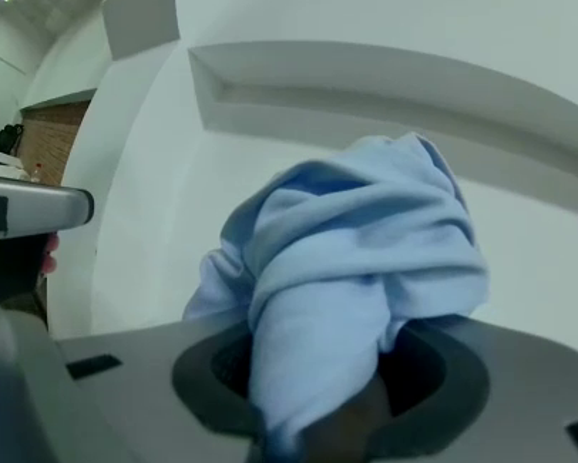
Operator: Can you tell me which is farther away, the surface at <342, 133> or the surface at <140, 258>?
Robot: surface at <140, 258>
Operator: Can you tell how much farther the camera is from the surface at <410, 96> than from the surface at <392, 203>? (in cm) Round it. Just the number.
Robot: 26
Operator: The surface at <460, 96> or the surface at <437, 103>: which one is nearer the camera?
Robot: surface at <460, 96>
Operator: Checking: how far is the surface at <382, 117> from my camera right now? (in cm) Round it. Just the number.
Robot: 38
